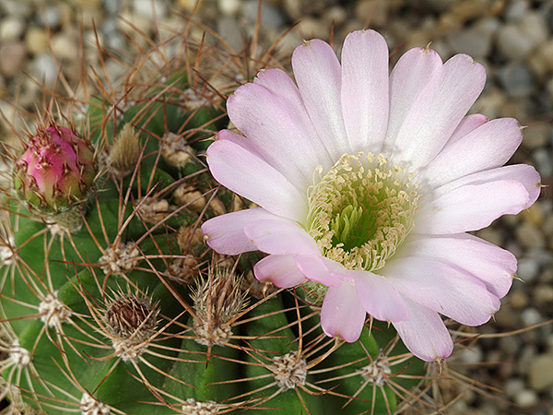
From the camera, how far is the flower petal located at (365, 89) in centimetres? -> 16.1
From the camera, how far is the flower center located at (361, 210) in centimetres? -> 16.9
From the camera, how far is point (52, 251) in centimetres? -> 18.2
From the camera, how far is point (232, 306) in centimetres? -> 15.9
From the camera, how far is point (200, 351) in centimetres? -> 16.4
